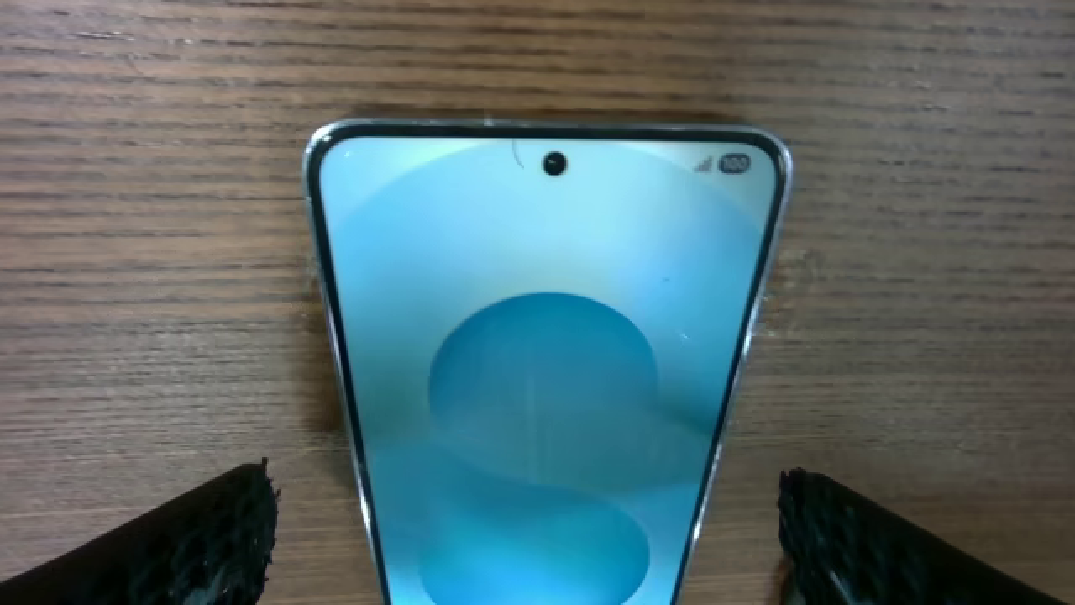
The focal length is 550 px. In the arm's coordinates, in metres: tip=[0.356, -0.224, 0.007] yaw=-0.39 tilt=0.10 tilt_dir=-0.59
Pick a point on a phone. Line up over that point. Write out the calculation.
Phone: pixel (546, 251)
Where the gripper would land: (529, 463)
Error right in the picture ≈ 0.003 m
Error up in the picture ≈ 0.043 m
Picture right, in the arm's axes = (cos(yaw), sin(yaw)) = (cos(-0.39), sin(-0.39)) = (0.925, -0.380)
Picture up, in the arm's axes = (-sin(yaw), cos(yaw)) = (0.380, 0.925)
Move = error right × picture right + error up × picture up = 0.003 × (0.925, -0.380) + 0.043 × (0.380, 0.925) = (0.019, 0.039) m
Target = tip + move = (0.356, -0.224) + (0.019, 0.039) = (0.375, -0.185) m
Length of the move = √(0.019² + 0.039²) = 0.043 m
Lined up before moving (within 0.02 m)? 0.043 ≥ 0.02, so no
